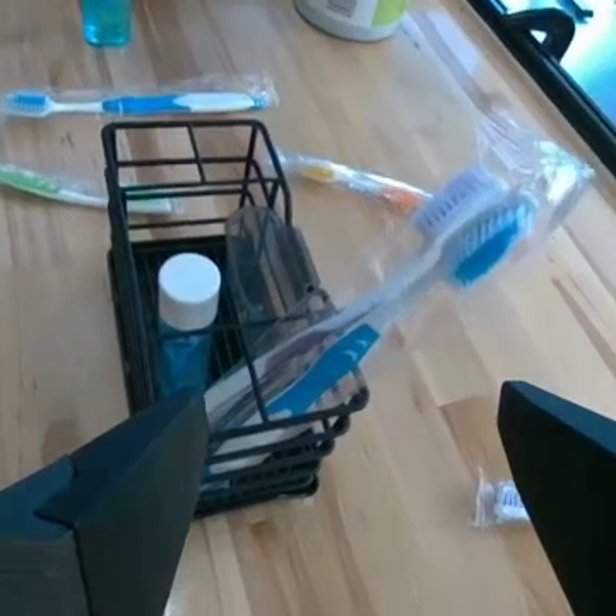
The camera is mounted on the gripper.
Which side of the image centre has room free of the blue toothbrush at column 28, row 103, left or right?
right
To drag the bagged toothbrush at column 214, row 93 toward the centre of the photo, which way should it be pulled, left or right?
right
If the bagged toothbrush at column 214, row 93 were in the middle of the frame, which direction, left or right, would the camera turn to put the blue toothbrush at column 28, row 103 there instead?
left
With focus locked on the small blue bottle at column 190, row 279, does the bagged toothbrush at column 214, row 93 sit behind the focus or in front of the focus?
behind the focus
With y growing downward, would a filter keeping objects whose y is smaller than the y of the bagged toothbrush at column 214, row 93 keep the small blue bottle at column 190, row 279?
no
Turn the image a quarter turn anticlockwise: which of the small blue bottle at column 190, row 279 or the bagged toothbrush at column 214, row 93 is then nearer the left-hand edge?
the bagged toothbrush
